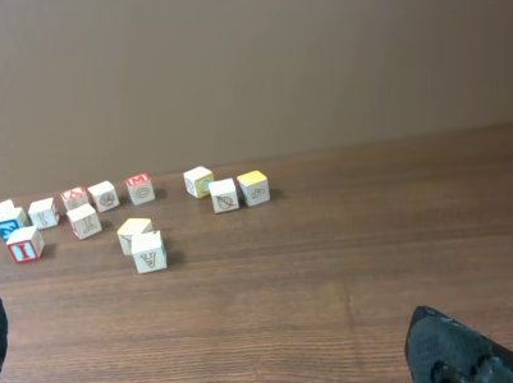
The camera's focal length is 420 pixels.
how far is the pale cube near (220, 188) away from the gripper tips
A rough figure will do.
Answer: 42 cm
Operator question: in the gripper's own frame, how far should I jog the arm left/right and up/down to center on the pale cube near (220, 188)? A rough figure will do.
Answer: right by 1 cm / down by 16 cm
